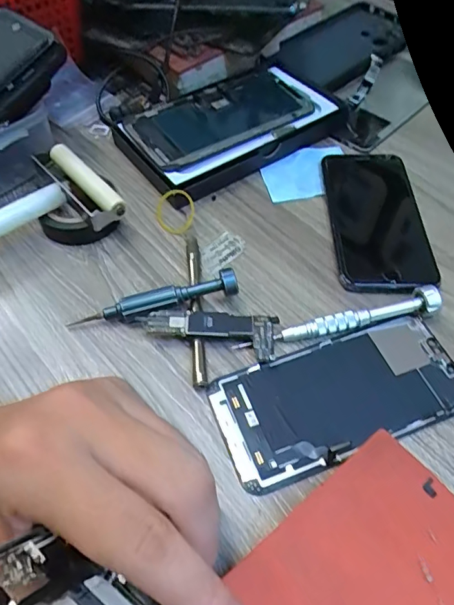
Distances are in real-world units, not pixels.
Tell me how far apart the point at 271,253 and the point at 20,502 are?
0.229 meters

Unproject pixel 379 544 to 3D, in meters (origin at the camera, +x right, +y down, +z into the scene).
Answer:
(0.061, 0.097, 0.190)

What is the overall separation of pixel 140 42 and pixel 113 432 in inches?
13.86

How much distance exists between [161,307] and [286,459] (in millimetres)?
113

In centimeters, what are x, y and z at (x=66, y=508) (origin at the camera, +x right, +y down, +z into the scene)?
(-5.1, 6.5, 14.9)

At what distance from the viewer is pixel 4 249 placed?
13.19 inches

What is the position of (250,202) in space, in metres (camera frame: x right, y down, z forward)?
(0.018, -0.076, 0.356)

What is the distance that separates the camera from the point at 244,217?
0.349 metres

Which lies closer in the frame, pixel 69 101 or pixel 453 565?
pixel 453 565

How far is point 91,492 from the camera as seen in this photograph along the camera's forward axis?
0.154 metres

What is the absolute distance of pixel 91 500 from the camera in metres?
0.152

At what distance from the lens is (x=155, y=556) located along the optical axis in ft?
0.491

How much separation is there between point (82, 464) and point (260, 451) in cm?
11.3

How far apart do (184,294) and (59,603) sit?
175 millimetres

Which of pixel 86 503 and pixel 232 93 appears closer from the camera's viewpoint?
pixel 86 503

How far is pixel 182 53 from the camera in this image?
1.301 feet

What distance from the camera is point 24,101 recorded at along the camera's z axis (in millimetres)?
316

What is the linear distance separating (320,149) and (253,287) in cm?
15.3

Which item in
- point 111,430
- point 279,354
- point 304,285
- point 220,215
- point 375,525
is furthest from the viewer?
point 220,215

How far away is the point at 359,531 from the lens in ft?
0.632

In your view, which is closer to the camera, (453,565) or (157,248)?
(453,565)

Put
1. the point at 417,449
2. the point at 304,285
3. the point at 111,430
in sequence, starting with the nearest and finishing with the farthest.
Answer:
1. the point at 111,430
2. the point at 417,449
3. the point at 304,285

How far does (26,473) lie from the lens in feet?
0.491
